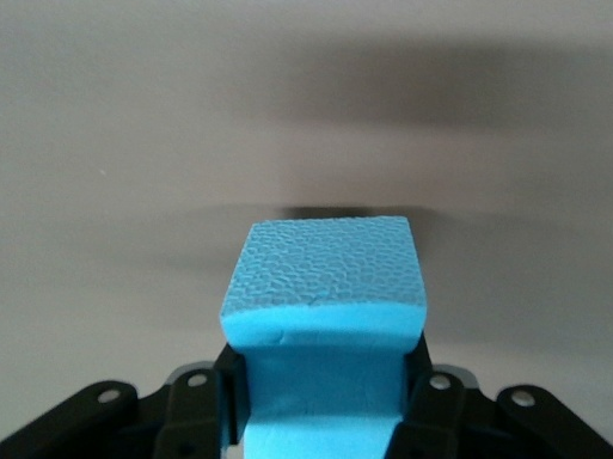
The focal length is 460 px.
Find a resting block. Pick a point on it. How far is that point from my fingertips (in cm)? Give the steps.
Where the fingertips would meet: at (333, 342), depth ≈ 16.4 cm
Resting block: at (325, 310), depth ≈ 12.9 cm
Ahead = object depth - fingertip depth = 12.9 - 16.4 = -3.5 cm
Right of the fingertips ≈ 0.0 cm
Down from the fingertips ≈ -2.2 cm
Distance = sqrt(ahead^2 + right^2 + down^2) = sqrt((-3.5)^2 + 0.0^2 + (-2.2)^2) = 4.1 cm
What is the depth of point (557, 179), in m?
0.194
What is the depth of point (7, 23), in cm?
18.0
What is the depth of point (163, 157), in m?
0.200
